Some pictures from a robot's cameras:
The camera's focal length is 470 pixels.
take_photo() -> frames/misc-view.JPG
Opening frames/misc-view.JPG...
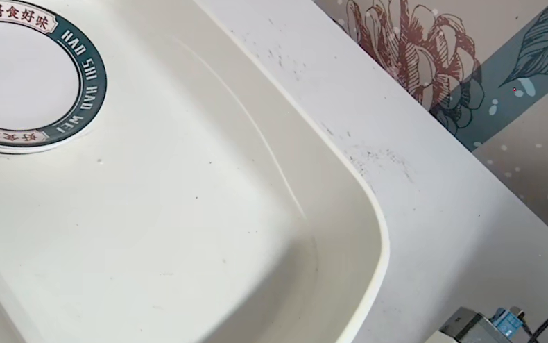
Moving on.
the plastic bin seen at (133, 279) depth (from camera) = 38.2 cm
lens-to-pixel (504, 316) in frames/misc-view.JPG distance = 38.1 cm
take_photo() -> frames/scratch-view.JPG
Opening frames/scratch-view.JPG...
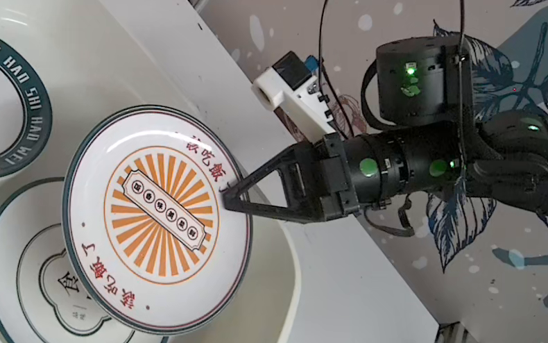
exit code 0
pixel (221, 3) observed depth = 92.9 cm
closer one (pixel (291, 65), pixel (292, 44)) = pixel (291, 65)
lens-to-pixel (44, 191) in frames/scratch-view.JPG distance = 39.3 cm
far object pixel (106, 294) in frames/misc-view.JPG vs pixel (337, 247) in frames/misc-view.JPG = pixel (337, 247) in frames/misc-view.JPG
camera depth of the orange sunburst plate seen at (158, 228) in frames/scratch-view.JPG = 40.5 cm
